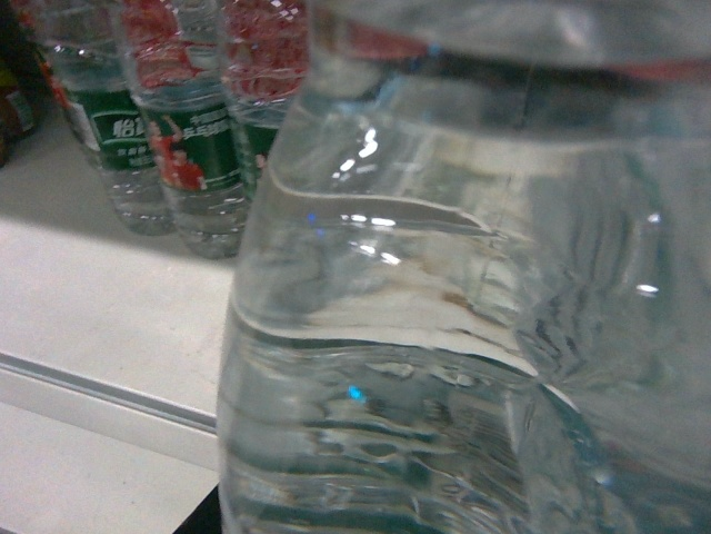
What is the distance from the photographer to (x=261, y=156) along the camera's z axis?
0.838 ft

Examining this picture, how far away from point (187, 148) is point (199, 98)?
0.032 meters

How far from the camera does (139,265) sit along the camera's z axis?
335 millimetres

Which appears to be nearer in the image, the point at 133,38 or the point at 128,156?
the point at 133,38

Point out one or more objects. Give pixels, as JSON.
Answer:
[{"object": "water", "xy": [466, 334]}]

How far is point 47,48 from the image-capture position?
270 millimetres

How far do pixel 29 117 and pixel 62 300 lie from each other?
27.0 centimetres

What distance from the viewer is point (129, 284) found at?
319 millimetres

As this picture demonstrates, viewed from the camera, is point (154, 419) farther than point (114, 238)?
No

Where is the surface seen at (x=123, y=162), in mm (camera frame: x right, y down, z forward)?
(-167, -79, 310)

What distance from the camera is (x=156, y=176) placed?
32.2cm

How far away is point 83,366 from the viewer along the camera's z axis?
268 millimetres

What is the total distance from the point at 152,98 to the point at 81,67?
6.1 centimetres

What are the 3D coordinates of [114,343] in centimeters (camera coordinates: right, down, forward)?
(-15.7, 4.3, 28.1)

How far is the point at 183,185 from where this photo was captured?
11.45 inches

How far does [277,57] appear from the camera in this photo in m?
0.223

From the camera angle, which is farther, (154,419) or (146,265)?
(146,265)

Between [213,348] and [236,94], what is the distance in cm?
15.0
